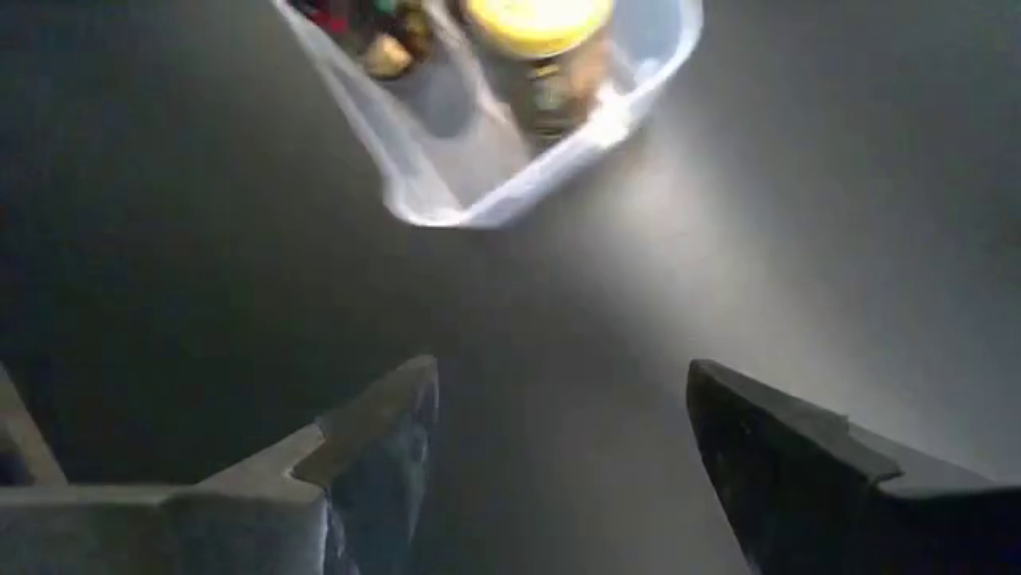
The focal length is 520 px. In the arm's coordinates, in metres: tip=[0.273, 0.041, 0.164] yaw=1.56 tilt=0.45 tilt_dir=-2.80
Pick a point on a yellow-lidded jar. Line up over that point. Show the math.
Yellow-lidded jar: pixel (544, 34)
Going straight down, the gripper lands at: (589, 346)
Offset right in the image: about -0.011 m
Offset up in the image: about 0.107 m
Image right, in the arm's axes = (cos(yaw), sin(yaw)) = (cos(1.56), sin(1.56)) = (0.011, 1.000)
Image up, in the arm's axes = (-sin(yaw), cos(yaw)) = (-1.000, 0.011)
Move = offset right * image right + offset up * image up = -0.011 * (0.011, 1.000) + 0.107 * (-1.000, 0.011) = (-0.107, -0.010) m
New position = tip + move = (0.273, 0.041) + (-0.107, -0.010) = (0.166, 0.031) m
Distance to move = sqrt((-0.107)^2 + (-0.010)^2) = 0.107 m
Lined up to begin with (within 0.02 m)? 0.107 >= 0.02, so no
